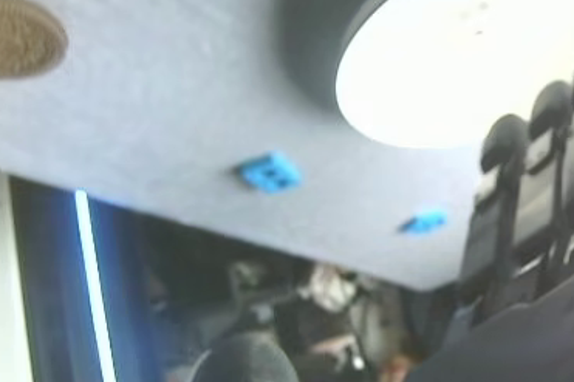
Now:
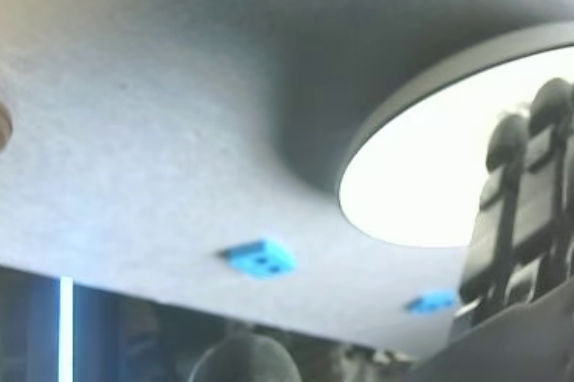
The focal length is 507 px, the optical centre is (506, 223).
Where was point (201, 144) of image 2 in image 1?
[217, 56]
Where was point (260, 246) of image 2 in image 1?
[269, 159]
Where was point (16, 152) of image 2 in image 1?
[69, 67]
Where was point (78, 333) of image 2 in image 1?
[103, 274]
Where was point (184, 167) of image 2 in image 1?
[203, 80]
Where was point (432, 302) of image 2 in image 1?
[426, 221]
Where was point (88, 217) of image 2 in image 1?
[124, 133]
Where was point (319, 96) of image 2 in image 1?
[311, 5]
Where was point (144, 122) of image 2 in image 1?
[170, 36]
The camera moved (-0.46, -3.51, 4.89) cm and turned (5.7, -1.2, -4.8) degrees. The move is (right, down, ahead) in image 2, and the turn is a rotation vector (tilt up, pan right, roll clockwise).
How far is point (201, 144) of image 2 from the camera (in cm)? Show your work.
Same point in image 1: (217, 56)
Lens distortion: small
Without the rotation = (217, 56) rotated by (-5.7, 1.2, 4.8) degrees = (251, 90)
Parallax in y = 90 - 144 = -54 px
Pixels from centre = 90 - 223 = -133 px
Depth = (focal length · move down - pixels from centre · move ahead) / parallax = (507 · (-3.51) - (-133) · 4.89) / (-54) = (-1779.57 - (-650.37)) / (-54) = -1129.2 / (-54) = 20.9 cm
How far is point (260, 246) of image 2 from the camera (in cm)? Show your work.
Same point in image 1: (269, 159)
Lens distortion: small
Without the rotation = (269, 159) rotated by (-5.7, 1.2, 4.8) degrees = (288, 191)
Parallax in y = 191 - 246 = -55 px
Pixels from centre = 191 - 223 = -32 px
Depth = (focal length · move down - pixels from centre · move ahead) / parallax = (507 · (-3.51) - (-32) · 4.89) / (-55) = (-1779.57 - (-156.48)) / (-55) = -1623.09 / (-55) = 29.5 cm
